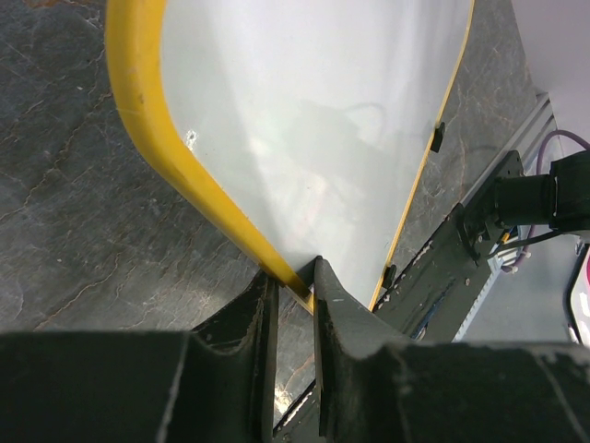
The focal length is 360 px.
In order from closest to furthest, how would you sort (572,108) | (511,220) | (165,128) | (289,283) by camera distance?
1. (165,128)
2. (289,283)
3. (511,220)
4. (572,108)

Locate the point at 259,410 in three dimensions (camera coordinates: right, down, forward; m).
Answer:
(-0.009, 0.039, 0.075)

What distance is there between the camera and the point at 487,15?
0.505 metres

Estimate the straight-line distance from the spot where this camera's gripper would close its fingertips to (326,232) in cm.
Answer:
2.0

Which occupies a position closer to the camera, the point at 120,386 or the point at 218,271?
the point at 120,386

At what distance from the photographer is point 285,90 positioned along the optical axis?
9.7 cm

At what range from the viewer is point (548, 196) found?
0.414m

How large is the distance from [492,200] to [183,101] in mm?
479

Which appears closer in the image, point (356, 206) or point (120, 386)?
point (120, 386)

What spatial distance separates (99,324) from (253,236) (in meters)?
0.147

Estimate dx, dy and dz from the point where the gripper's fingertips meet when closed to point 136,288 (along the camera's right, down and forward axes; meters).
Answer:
(-0.092, 0.019, 0.058)

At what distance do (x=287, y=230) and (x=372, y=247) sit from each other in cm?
13.1

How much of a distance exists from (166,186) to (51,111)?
6.9 centimetres

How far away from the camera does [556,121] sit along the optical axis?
669mm

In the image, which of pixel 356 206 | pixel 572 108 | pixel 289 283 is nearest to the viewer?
pixel 289 283

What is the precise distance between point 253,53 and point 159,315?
7.03 inches

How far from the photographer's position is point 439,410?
0.096 ft

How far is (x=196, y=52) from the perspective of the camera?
65mm

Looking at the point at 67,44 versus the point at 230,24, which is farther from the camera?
the point at 67,44

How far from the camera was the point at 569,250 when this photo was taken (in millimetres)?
680

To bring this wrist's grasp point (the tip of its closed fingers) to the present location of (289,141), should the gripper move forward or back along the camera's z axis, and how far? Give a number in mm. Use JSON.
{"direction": "back", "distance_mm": 43}

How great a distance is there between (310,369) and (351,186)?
0.177 m

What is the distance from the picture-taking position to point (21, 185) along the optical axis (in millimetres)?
176

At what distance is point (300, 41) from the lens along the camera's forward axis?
0.324 ft

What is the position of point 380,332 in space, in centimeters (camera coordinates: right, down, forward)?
(1.7, 2.3, 7.7)

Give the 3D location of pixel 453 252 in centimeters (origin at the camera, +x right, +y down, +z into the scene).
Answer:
(17.7, 3.5, 41.8)

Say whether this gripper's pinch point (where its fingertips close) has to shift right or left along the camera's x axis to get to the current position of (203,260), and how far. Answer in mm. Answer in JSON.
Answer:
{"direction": "left", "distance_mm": 60}
